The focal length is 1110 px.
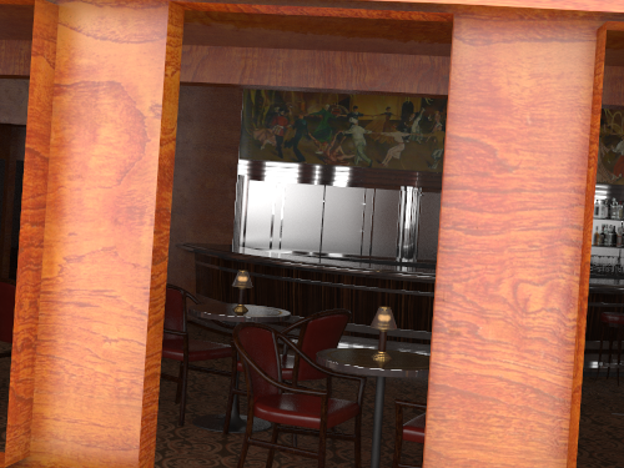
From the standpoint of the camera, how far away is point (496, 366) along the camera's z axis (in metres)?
3.31

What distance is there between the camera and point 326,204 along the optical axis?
15399mm

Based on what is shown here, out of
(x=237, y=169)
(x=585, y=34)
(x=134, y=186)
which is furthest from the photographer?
(x=237, y=169)

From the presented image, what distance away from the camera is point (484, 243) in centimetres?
330

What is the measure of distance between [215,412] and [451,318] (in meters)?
4.25

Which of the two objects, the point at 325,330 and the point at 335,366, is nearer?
the point at 335,366

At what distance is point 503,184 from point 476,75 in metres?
0.33

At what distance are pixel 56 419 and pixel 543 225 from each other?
1.64 meters

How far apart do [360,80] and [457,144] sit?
2.57 meters

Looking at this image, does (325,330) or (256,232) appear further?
(256,232)

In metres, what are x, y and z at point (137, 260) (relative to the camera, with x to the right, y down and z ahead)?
(-0.54, 0.08, 3.46)

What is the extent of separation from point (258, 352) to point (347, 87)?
1455 millimetres

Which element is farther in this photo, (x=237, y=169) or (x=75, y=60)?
(x=237, y=169)

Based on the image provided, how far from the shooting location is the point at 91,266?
3494 mm

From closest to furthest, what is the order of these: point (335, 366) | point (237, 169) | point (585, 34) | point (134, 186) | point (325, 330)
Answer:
point (585, 34) < point (134, 186) < point (335, 366) < point (325, 330) < point (237, 169)

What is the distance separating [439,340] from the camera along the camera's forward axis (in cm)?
332

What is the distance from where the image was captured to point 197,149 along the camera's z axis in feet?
48.7

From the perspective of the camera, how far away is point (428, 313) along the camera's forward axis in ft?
40.8

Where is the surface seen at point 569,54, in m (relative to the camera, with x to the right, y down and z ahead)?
(0.76, -0.53, 3.25)

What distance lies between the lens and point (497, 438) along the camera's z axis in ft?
10.9

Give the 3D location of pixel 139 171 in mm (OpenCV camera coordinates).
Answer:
(-540, -195, 3455)

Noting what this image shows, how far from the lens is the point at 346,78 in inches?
229

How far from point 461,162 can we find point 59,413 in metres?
1.49
